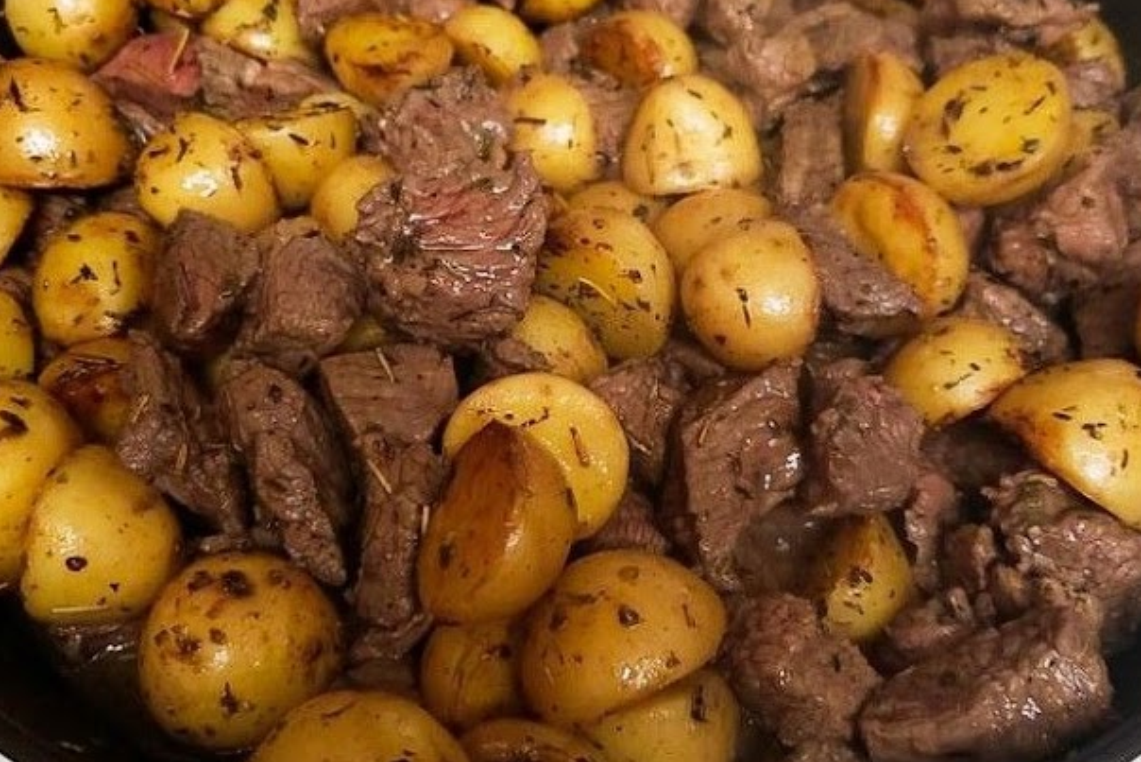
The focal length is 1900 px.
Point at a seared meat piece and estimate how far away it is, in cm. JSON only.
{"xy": [988, 702], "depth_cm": 35.8}
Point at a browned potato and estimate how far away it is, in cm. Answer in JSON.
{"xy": [616, 634], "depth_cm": 36.2}
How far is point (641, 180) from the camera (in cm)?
46.2
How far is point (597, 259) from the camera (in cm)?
42.6
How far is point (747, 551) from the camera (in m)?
0.413
